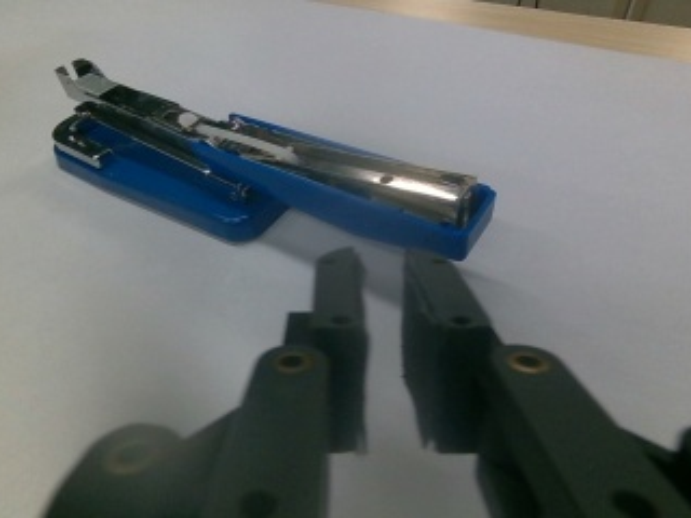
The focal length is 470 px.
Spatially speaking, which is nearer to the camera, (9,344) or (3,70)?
(9,344)

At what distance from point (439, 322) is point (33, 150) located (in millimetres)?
262

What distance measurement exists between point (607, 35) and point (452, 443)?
14.08 inches

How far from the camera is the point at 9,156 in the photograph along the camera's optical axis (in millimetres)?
246

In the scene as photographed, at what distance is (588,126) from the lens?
0.220m

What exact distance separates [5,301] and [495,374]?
0.613ft

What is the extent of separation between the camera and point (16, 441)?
138 mm

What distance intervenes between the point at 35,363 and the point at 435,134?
0.189m

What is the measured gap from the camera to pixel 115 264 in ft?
0.604

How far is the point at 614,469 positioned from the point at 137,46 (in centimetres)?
37.6

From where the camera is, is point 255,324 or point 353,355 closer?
point 353,355

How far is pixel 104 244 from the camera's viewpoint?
0.192 m

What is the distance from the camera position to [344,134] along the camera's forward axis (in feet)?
0.764

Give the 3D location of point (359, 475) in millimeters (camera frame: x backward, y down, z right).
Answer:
(-124, 57, 4)

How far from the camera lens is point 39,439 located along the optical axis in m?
0.138

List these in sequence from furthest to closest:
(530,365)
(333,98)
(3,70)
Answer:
(3,70), (333,98), (530,365)

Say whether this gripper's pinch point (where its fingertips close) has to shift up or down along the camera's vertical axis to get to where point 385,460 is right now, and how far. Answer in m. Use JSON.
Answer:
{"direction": "down", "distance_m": 0.048}

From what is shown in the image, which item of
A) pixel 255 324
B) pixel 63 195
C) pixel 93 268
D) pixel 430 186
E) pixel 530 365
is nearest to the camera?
pixel 530 365

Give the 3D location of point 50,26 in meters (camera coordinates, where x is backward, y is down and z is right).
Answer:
(-0.376, -0.190, -0.240)

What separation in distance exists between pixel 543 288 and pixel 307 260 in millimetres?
83

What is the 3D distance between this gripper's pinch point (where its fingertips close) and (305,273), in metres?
0.064

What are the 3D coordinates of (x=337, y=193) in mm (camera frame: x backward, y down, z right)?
(-151, -21, -2)

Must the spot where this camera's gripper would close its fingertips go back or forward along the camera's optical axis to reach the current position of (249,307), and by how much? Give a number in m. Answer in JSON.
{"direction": "forward", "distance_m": 0.052}

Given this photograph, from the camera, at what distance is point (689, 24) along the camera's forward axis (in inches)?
44.63

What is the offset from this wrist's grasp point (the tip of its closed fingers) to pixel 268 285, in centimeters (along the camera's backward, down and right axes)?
(-5.8, 0.3, -3.5)

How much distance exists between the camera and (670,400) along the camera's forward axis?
0.428ft

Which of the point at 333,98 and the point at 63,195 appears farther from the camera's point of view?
the point at 333,98
